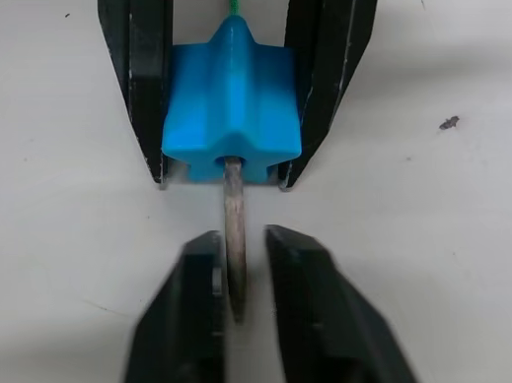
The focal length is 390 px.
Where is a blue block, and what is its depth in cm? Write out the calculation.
Position in the image: (232, 107)
Edges: (231, 155), (235, 16)
Apparent span = √((235 − 231)² + (155 − 16)²) = 139 px
Real span ≈ 3.2 cm
Distance = focal length × real span / apparent span = 390 × 3.2 / 139 = 9.0 cm
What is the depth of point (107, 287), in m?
0.098
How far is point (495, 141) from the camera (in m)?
0.111
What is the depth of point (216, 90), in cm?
8.9
